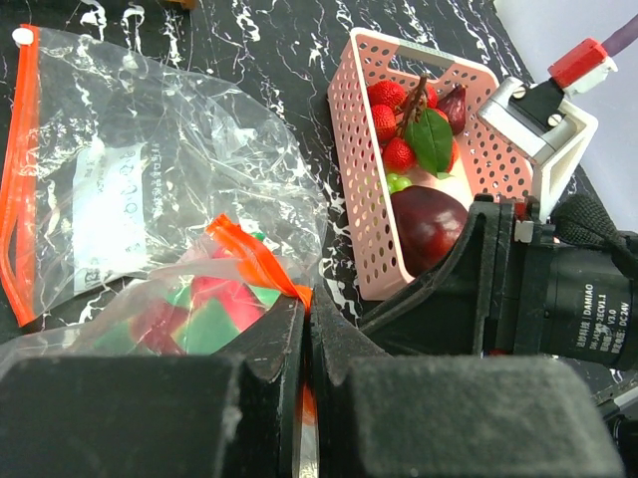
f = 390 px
How far does the spot at (x=84, y=131) lie from the point of view of this shot (centimeters)?
Answer:
It's roughly 33.6 cm from the lens.
How far does the spot at (x=64, y=45) lie from the point of view of this shot (centimeters)?
Answer:
It's roughly 36.2 cm from the lens.
How far does the spot at (x=367, y=265) lie from the point of view of this shot (centimeters)?
Answer:
It's roughly 36.9 cm from the lens.
How far does the spot at (x=627, y=262) lie from the point of view of this shot (centimeters)?
Answer:
It's roughly 17.0 cm from the lens.
How far does the spot at (x=468, y=36) lie from the point of view of this shot (centimeters)?
Answer:
It's roughly 67.3 cm from the lens.
How far does the spot at (x=30, y=325) lie from the point of view of this shot (centimeters)?
Answer:
It's roughly 26.8 cm from the lens.
what depth is the spot at (x=25, y=85) at
(Unit: centimeters)
Answer:
Estimated at 32.5 cm.
